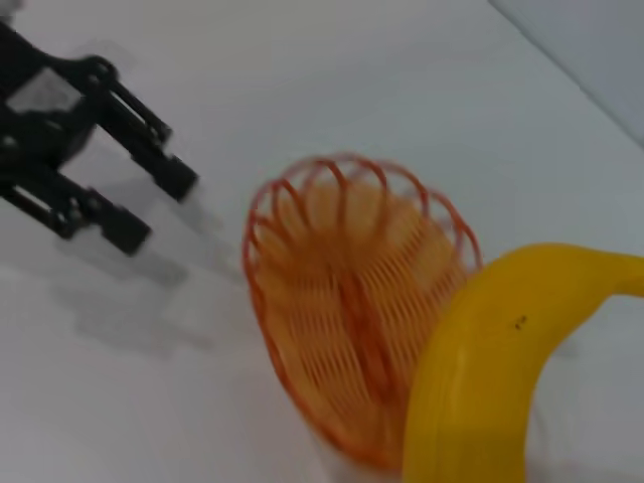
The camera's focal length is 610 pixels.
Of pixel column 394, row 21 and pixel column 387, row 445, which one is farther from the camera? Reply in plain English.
Pixel column 394, row 21 sits farther back.

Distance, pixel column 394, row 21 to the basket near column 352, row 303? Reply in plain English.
Straight line: 292 millimetres.

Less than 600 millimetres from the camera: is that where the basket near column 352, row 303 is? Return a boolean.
True

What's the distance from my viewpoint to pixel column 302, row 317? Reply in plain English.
I'd say 316 millimetres.

